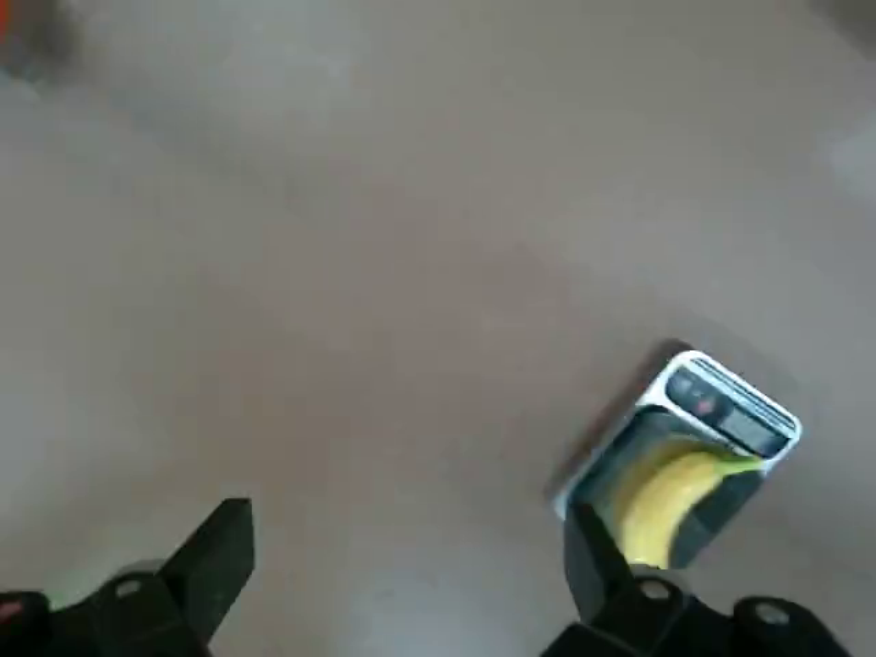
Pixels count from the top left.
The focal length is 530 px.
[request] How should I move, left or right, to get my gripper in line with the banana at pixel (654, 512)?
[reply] right
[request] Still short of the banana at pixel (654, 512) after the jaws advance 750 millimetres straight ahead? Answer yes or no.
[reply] no
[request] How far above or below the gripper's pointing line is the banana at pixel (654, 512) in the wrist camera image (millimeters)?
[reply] down 151 millimetres
